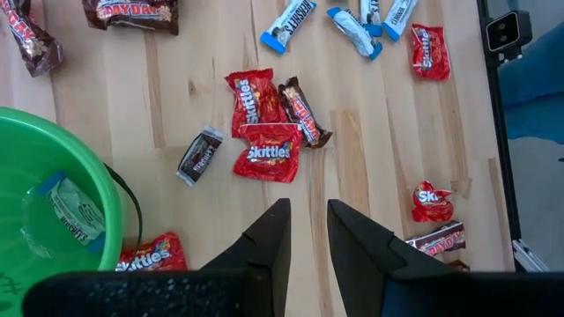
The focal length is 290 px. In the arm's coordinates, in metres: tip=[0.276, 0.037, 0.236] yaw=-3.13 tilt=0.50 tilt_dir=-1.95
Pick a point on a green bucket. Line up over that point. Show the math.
Green bucket: at (41, 251)
Spot straight below the gripper: (253, 198)
Offset right in the image: about -0.212 m
Offset up in the image: about -0.052 m
Image right, in the arm's axes = (cos(yaw), sin(yaw)) = (cos(-3.13), sin(-3.13)) = (-1.000, -0.012)
Image up, in the arm's axes = (-sin(yaw), cos(yaw)) = (0.012, -1.000)
Move = offset right * image right + offset up * image up = -0.212 * (-1.000, -0.012) + (-0.052) * (0.012, -1.000) = (0.211, 0.055) m
Goal = tip + move = (0.276, 0.037) + (0.211, 0.055) = (0.487, 0.092) m
Length of the move = sqrt(0.211^2 + 0.055^2) = 0.218 m
Lined up to begin with (within 0.02 m)? 0.218 >= 0.02, so no
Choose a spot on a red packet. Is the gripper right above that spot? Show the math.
Red packet: at (267, 162)
Spot straight below the gripper: (253, 198)
Offset right in the image: about 0.015 m
Offset up in the image: about 0.043 m
Image right, in the arm's axes = (cos(yaw), sin(yaw)) = (cos(-3.13), sin(-3.13)) = (-1.000, -0.012)
Image up, in the arm's axes = (-sin(yaw), cos(yaw)) = (0.012, -1.000)
Move = offset right * image right + offset up * image up = 0.015 * (-1.000, -0.012) + 0.043 * (0.012, -1.000) = (-0.014, -0.043) m
Goal = tip + move = (0.276, 0.037) + (-0.014, -0.043) = (0.262, -0.006) m
Length of the move = sqrt((-0.014)^2 + (-0.043)^2) = 0.045 m
Lined up (within 0.02 m)? 0.045 >= 0.02, so no
